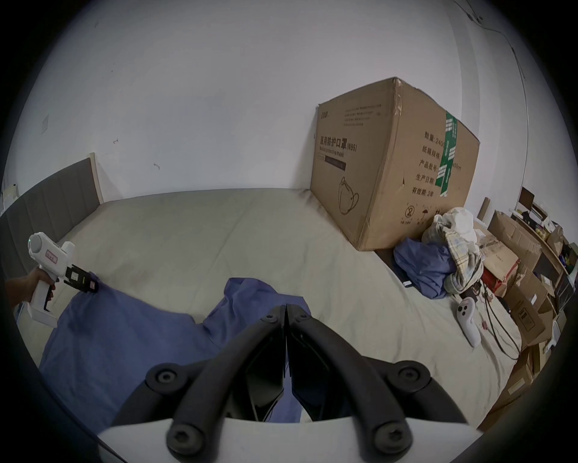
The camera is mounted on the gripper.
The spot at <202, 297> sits 12.0 in from the camera.
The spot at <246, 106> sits 28.2 in from the camera.
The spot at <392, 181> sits 15.0 in from the camera.
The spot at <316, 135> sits 33.1 in from the camera.
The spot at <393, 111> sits 11.4 in from the camera.
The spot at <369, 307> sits 12.2 in from the camera.
